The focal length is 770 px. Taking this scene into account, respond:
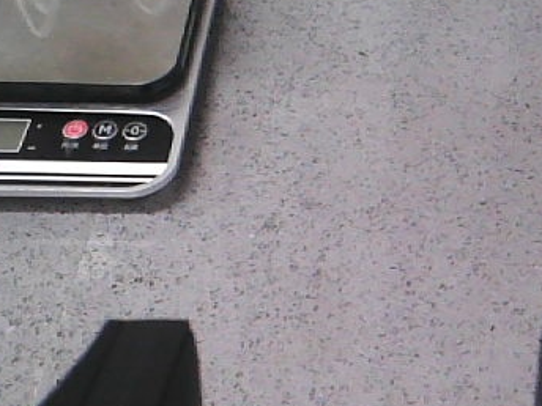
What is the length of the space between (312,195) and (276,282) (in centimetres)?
5.3

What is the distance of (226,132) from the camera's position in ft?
1.362

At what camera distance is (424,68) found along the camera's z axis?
17.26 inches

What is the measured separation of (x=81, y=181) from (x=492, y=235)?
19.5 cm

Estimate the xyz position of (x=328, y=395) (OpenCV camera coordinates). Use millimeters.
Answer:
(24, 78, 318)

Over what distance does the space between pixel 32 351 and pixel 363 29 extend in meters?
0.258

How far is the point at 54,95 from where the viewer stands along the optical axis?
402 millimetres

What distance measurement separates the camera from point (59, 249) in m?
0.375

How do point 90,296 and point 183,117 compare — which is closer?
point 90,296

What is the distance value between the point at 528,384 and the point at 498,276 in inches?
2.08

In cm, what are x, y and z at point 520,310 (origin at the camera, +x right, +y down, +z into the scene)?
(10.9, 4.7, 33.5)

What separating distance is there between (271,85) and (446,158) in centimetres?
10.9

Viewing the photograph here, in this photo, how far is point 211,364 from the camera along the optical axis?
1.087 feet

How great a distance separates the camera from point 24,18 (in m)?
0.430

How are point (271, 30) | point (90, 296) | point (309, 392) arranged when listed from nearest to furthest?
point (309, 392) → point (90, 296) → point (271, 30)

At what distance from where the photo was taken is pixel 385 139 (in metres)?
0.405

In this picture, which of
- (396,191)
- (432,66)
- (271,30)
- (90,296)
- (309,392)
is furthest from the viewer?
(271,30)

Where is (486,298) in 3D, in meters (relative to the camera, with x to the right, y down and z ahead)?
(0.095, 0.042, 0.340)

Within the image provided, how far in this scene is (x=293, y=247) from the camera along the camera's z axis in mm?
365

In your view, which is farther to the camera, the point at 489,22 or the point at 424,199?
the point at 489,22

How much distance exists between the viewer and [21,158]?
1.260ft

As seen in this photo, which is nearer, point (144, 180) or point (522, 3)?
point (144, 180)
